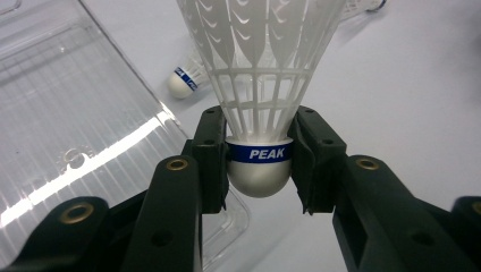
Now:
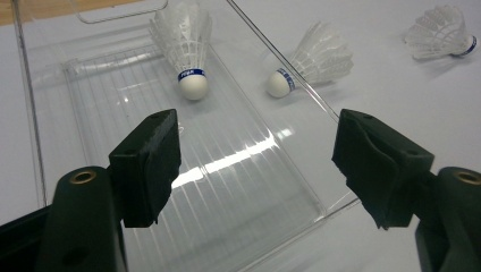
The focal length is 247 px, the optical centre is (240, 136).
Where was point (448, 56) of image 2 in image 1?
[364, 12]
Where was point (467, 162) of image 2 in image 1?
[364, 135]
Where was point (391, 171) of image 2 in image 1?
on the gripper
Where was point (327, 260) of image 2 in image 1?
[234, 255]
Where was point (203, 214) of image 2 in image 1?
hidden
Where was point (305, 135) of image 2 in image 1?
hidden
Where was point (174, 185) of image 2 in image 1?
hidden
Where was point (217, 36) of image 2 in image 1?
[107, 23]
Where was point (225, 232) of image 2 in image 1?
hidden
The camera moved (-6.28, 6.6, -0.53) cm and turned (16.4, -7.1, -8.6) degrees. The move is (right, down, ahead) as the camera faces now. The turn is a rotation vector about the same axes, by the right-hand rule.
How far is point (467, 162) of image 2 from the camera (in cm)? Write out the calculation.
Match in image 1: (364, 135)
Lens distortion: small
Without the rotation = (364, 135) rotated by (-16.4, 7.1, 8.6) degrees = (406, 234)
Shift in y = 234 - 162 = 72 px
Pixels from centre = 234 - 136 = 98 px
Depth = (focal length * move down - pixels from centre * move ahead) / shift = (247 * 6.6 - 98 * (-0.53)) / 72 = (1630.2 - (-51.94)) / 72 = 1682.14 / 72 = 23.4 cm
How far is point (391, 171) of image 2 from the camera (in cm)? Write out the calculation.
Match in image 1: it moves with the camera, so can't triangulate
Estimated depth: about 7.5 cm
